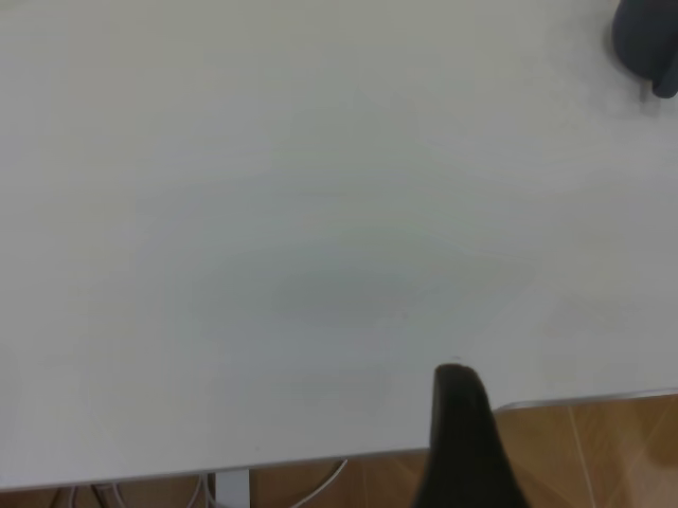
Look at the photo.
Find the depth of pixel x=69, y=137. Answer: 22.4 in.
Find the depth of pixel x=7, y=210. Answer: 21.2 in.
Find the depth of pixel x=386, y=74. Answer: 23.4 in.
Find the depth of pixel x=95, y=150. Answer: 22.2 in.
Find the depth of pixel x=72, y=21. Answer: 24.6 in.
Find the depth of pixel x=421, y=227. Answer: 20.8 in.
